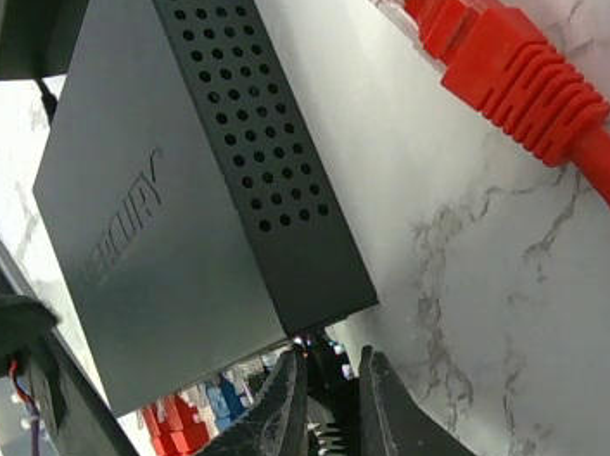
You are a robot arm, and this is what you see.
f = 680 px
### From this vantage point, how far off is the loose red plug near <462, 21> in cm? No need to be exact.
10

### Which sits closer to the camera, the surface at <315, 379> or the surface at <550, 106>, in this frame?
surface at <550, 106>

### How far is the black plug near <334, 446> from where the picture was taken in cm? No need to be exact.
15

